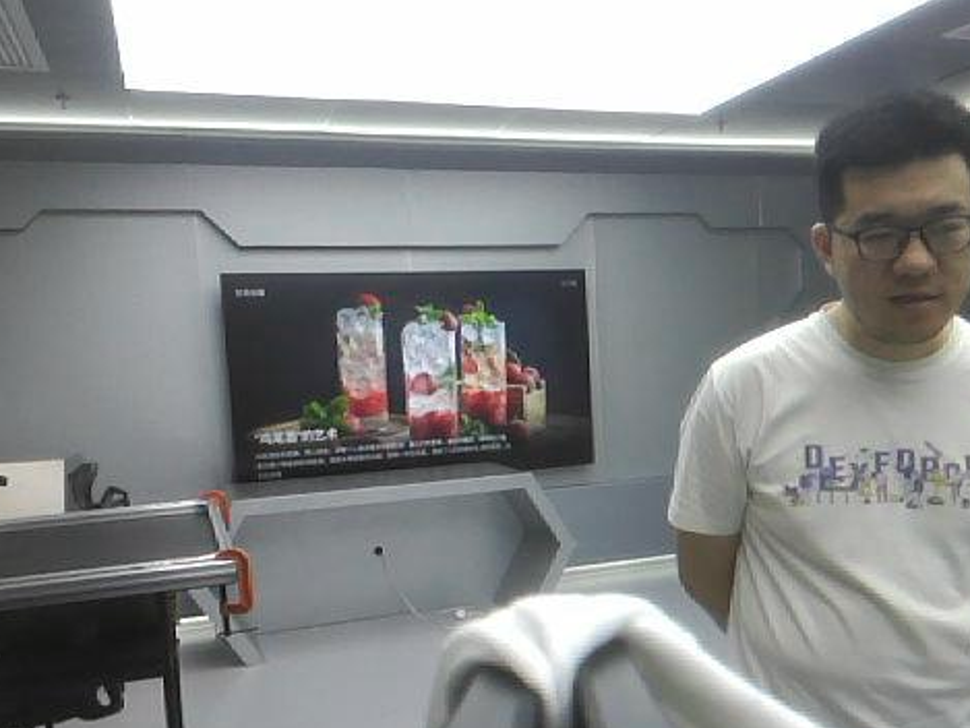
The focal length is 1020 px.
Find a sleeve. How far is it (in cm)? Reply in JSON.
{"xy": [708, 505], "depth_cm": 125.0}
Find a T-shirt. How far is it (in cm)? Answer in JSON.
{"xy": [882, 484], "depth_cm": 112.9}
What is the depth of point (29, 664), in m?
2.505
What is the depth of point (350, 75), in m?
3.820
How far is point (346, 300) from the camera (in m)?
4.557
